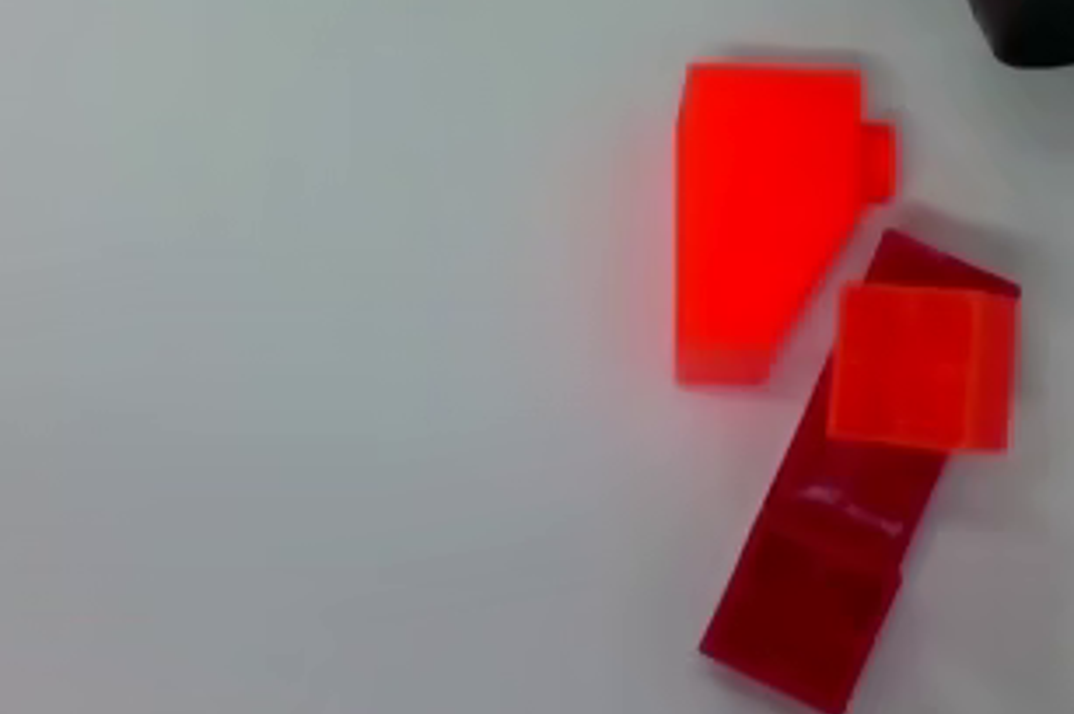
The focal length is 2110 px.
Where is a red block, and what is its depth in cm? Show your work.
Location: (785, 159)
Endpoints: (785, 68), (785, 337)
Apparent size = 337 - 68 = 269 px
Real size ≈ 3.1 cm
Depth = focal length · real size / apparent size = 2110 · 3.1 / 269 = 24.3 cm
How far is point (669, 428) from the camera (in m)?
0.232
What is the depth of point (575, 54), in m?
0.249
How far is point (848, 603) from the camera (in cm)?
21.6
